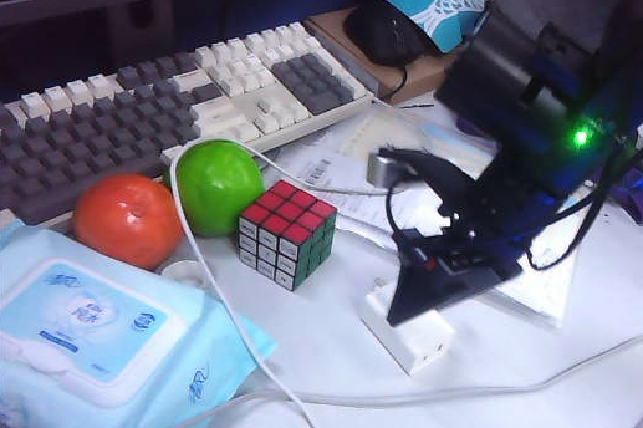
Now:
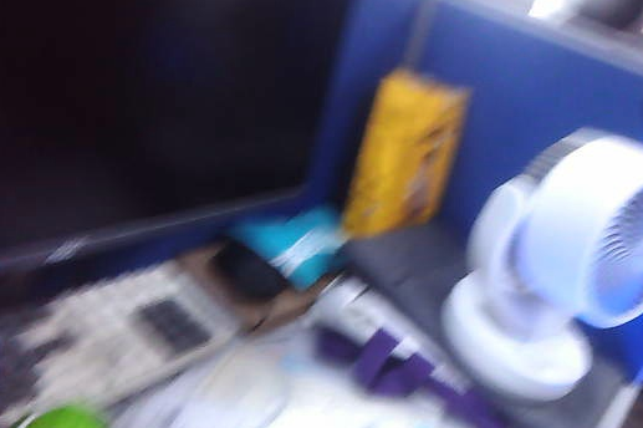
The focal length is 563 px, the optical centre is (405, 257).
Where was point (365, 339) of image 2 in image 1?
hidden
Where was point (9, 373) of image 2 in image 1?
[169, 111]
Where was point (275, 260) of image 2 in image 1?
[416, 16]
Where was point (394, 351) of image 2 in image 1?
hidden
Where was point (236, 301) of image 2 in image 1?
[375, 63]
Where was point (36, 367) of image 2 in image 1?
[194, 108]
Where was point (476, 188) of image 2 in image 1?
out of view
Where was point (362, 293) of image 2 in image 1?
hidden
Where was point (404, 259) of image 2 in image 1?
[563, 16]
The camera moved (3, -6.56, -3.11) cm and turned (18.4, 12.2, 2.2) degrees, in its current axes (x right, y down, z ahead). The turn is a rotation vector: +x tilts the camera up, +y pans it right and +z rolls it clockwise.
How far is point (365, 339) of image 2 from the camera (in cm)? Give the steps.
Same point in image 1: hidden, so can't triangulate
Depth: about 72.5 cm
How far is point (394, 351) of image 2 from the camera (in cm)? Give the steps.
Same point in image 1: hidden, so can't triangulate
Depth: about 71.2 cm
